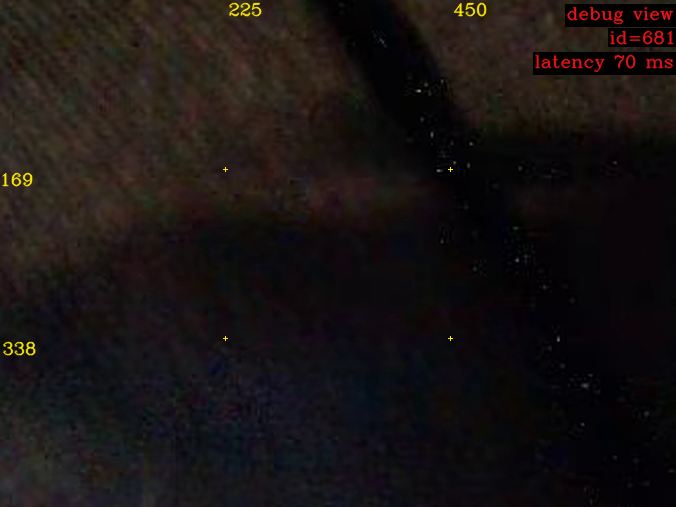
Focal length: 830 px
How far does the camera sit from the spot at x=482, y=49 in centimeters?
About 6.5 centimeters.
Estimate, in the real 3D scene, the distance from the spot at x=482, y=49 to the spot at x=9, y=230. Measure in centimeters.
About 3.9 centimeters.
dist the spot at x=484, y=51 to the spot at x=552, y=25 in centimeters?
About 0.6 centimeters.
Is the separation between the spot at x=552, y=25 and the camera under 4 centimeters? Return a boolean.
False
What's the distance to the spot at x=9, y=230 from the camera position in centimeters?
About 6.4 centimeters.
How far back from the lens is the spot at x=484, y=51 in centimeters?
About 6.5 centimeters.
